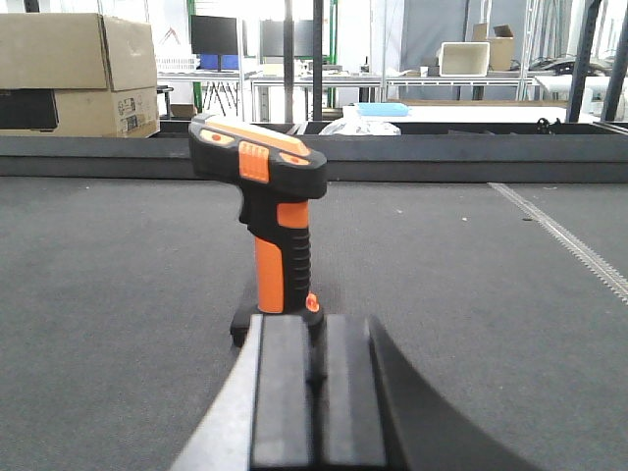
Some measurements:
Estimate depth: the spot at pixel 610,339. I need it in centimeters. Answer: 42.9 centimeters
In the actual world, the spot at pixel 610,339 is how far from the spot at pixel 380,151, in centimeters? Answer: 55.8 centimeters
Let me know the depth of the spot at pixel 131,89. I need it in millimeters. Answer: 1049 millimeters
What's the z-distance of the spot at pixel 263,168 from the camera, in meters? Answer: 0.356 meters
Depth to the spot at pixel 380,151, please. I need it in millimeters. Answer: 917 millimeters
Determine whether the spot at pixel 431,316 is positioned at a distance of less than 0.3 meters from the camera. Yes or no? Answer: no
